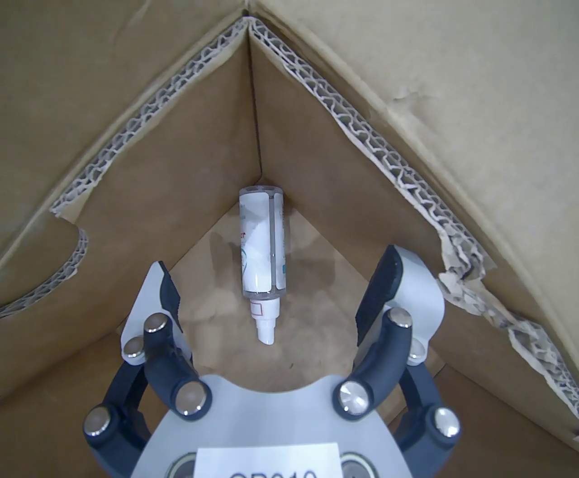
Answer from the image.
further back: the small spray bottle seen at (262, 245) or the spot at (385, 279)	The small spray bottle seen at (262, 245).
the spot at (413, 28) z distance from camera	62mm.
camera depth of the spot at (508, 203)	64mm.
